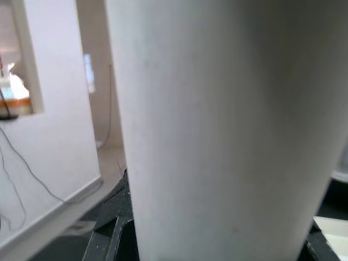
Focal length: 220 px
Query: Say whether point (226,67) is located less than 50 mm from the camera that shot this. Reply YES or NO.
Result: YES
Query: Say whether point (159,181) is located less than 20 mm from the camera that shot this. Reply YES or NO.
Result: NO
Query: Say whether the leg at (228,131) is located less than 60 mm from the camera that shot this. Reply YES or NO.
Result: YES
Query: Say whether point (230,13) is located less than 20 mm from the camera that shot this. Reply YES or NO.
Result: NO
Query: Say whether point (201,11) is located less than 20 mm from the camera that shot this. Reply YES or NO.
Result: NO
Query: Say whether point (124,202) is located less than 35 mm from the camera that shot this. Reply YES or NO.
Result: NO
